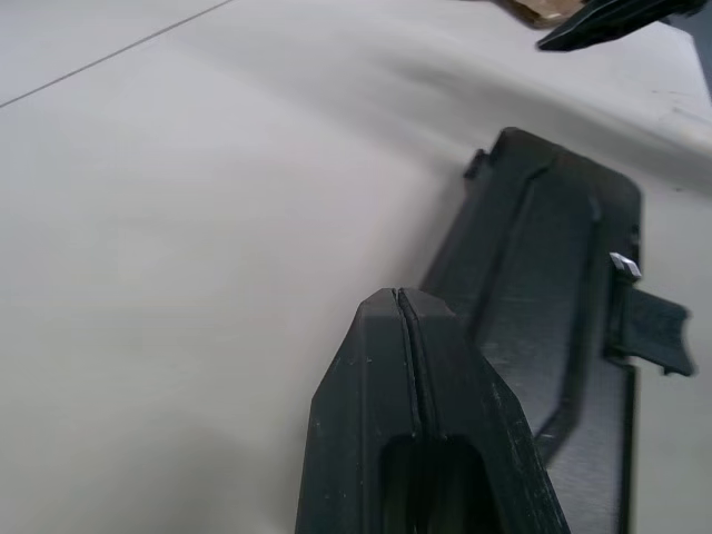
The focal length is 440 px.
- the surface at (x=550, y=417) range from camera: 14 centimeters
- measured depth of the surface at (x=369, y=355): 7 centimeters
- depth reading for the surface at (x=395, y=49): 31 centimeters
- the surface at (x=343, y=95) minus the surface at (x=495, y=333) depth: 11 centimeters
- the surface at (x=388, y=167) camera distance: 23 centimeters
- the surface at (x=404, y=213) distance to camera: 21 centimeters
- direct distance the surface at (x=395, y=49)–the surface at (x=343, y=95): 8 centimeters
